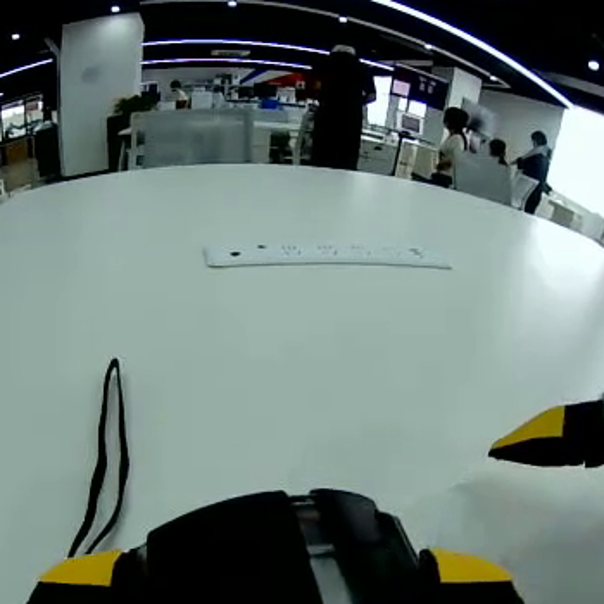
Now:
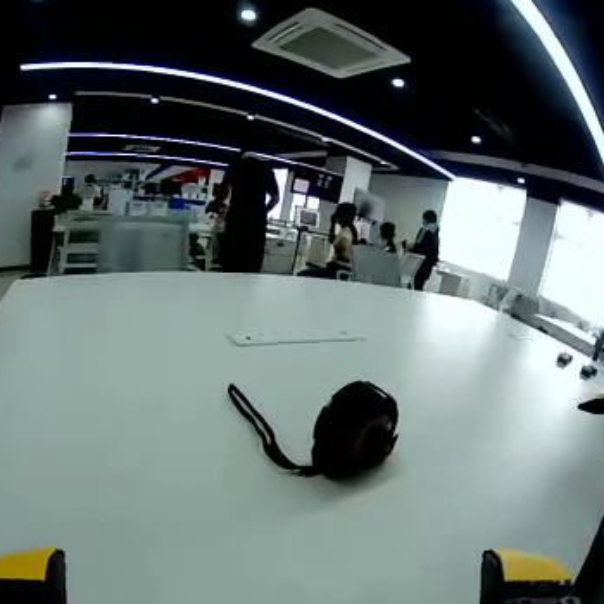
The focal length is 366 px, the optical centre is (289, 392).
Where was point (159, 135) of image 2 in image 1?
[246, 39]
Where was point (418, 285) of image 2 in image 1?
[529, 210]
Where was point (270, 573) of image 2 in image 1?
out of view
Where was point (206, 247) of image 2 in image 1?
[294, 147]
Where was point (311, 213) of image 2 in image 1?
[414, 118]
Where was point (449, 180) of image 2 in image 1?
[565, 107]
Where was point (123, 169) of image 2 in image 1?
[214, 75]
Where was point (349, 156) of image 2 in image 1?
[456, 67]
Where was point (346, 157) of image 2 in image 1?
[452, 68]
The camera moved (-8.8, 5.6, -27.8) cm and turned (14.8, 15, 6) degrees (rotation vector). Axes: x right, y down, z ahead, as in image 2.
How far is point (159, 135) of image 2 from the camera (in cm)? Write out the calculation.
Match in image 1: (246, 39)
Lens distortion: too large to triangulate
Depth ≈ 505.8 cm
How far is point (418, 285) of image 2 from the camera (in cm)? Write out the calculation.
Match in image 1: (529, 210)
Lens distortion: too large to triangulate
Depth ≈ 446.3 cm
